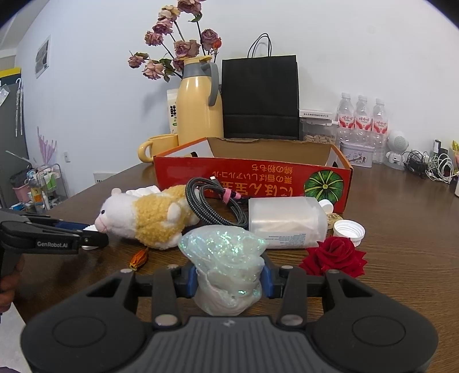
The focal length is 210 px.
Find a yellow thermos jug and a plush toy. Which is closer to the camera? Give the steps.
Yellow thermos jug: pixel (198, 104), depth ≈ 53.1 cm
Plush toy: pixel (155, 219), depth ≈ 20.5 cm
Depths: 20.5 < 53.1
Closer: plush toy
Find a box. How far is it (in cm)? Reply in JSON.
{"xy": [260, 167], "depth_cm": 30.0}
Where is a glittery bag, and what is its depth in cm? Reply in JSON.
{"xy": [225, 254], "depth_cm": 11.8}
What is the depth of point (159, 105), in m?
0.85
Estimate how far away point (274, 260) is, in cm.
21.0
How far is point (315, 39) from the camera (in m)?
0.53
